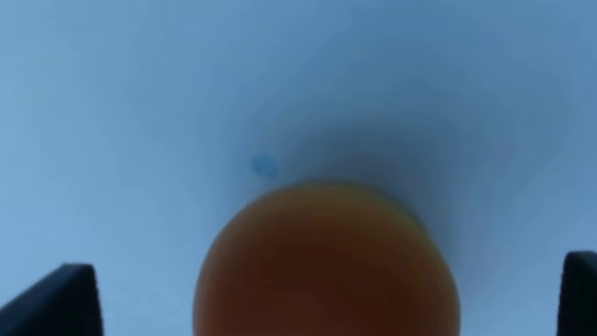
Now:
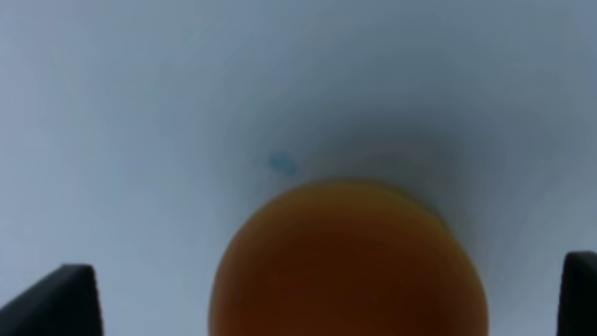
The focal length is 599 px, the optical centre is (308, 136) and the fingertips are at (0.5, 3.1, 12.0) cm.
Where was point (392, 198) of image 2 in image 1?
[368, 201]
